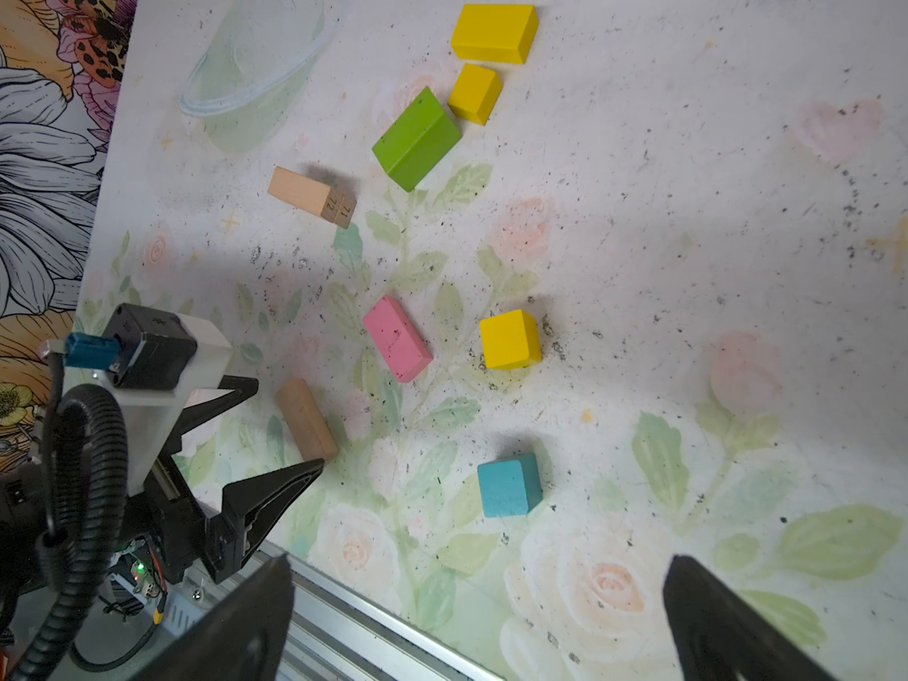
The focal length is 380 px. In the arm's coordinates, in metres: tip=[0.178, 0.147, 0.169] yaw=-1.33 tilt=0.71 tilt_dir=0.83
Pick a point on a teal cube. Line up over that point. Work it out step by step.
Teal cube: at (510, 488)
Spot straight below the gripper: (586, 471)
Offset right in the picture ≈ -0.039 m
Offset up in the picture ≈ -0.007 m
Picture right, in the arm's axes = (cos(yaw), sin(yaw)) = (cos(-1.33), sin(-1.33)) = (0.238, -0.971)
Picture up, in the arm's axes = (-sin(yaw), cos(yaw)) = (0.971, 0.238)
Move = offset right · picture right + offset up · picture up = -0.039 · (0.238, -0.971) + (-0.007) · (0.971, 0.238) = (-0.016, 0.036) m
Target = tip + move = (0.178, 0.147) + (-0.016, 0.036) = (0.162, 0.183) m
Distance to move = √((-0.016)² + 0.036²) = 0.039 m
Already lined up (within 0.02 m)? 0.039 ≥ 0.02, so no
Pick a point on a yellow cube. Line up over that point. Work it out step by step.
Yellow cube: at (510, 334)
Spot straight below the gripper: (586, 471)
Offset right in the picture ≈ -0.038 m
Offset up in the picture ≈ 0.079 m
Picture right, in the arm's axes = (cos(yaw), sin(yaw)) = (cos(-1.33), sin(-1.33)) = (0.238, -0.971)
Picture up, in the arm's axes = (-sin(yaw), cos(yaw)) = (0.971, 0.238)
Move = offset right · picture right + offset up · picture up = -0.038 · (0.238, -0.971) + 0.079 · (0.971, 0.238) = (0.068, 0.056) m
Target = tip + move = (0.178, 0.147) + (0.068, 0.056) = (0.246, 0.203) m
Distance to move = √(0.068² + 0.056²) = 0.088 m
Already lined up (within 0.02 m)? 0.088 ≥ 0.02, so no
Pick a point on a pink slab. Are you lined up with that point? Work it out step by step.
Pink slab: at (404, 350)
Spot straight below the gripper: (586, 471)
Offset right in the picture ≈ -0.127 m
Offset up in the picture ≈ 0.077 m
Picture right, in the arm's axes = (cos(yaw), sin(yaw)) = (cos(-1.33), sin(-1.33)) = (0.238, -0.971)
Picture up, in the arm's axes = (-sin(yaw), cos(yaw)) = (0.971, 0.238)
Move = offset right · picture right + offset up · picture up = -0.127 · (0.238, -0.971) + 0.077 · (0.971, 0.238) = (0.045, 0.142) m
Target = tip + move = (0.178, 0.147) + (0.045, 0.142) = (0.223, 0.289) m
Distance to move = √(0.045² + 0.142²) = 0.149 m
Lined up (within 0.02 m)? 0.149 ≥ 0.02, so no
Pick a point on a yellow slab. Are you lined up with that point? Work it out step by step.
Yellow slab: at (495, 29)
Spot straight below the gripper: (586, 471)
Offset right in the picture ≈ -0.052 m
Offset up in the picture ≈ 0.293 m
Picture right, in the arm's axes = (cos(yaw), sin(yaw)) = (cos(-1.33), sin(-1.33)) = (0.238, -0.971)
Picture up, in the arm's axes = (-sin(yaw), cos(yaw)) = (0.971, 0.238)
Move = offset right · picture right + offset up · picture up = -0.052 · (0.238, -0.971) + 0.293 · (0.971, 0.238) = (0.272, 0.120) m
Target = tip + move = (0.178, 0.147) + (0.272, 0.120) = (0.450, 0.267) m
Distance to move = √(0.272² + 0.120²) = 0.297 m
Lined up (within 0.02 m)? 0.297 ≥ 0.02, so no
